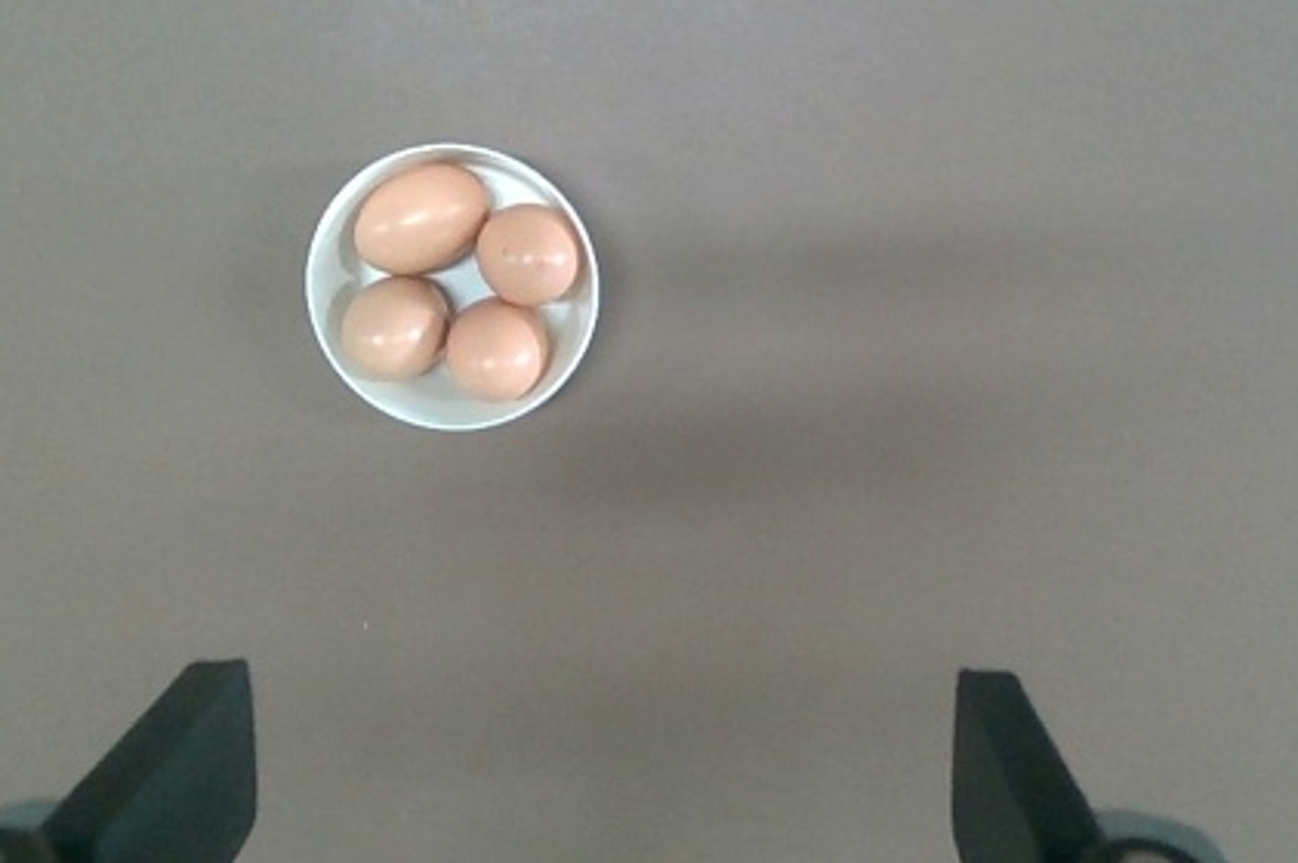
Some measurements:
[request] Looking at a transparency of this image from its reverse side, is the topmost egg @ <417, 226> to the right or left?
1) right
2) left
[reply] 1
[request] If the left arm grips the topmost egg @ <417, 226> across its width and the right arm grips the bowl @ <430, 399> the same way, which arm's gripper is open wider, left arm or right arm?
1) left arm
2) right arm
[reply] 2
[request] For a product photo, which of the smooth egg @ <497, 343> or the bowl @ <430, 399> would need the bigger light tent?
1) the bowl
2) the smooth egg
[reply] 1
[request] Cropping away the half of the image with the topmost egg @ <417, 226>, which half would be kept, right or left?
1) left
2) right
[reply] 2
